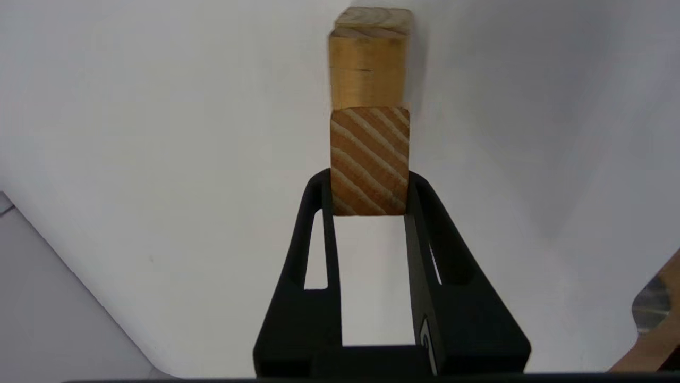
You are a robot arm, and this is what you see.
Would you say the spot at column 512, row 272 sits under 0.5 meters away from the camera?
Yes.

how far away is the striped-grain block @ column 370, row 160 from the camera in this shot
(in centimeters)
10.8 centimeters.

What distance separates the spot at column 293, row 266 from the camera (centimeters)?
8.8 centimeters.

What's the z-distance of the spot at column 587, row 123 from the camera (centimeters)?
16.6 centimeters.

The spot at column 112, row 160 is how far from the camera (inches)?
11.0 inches.

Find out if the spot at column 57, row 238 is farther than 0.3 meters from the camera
Yes.

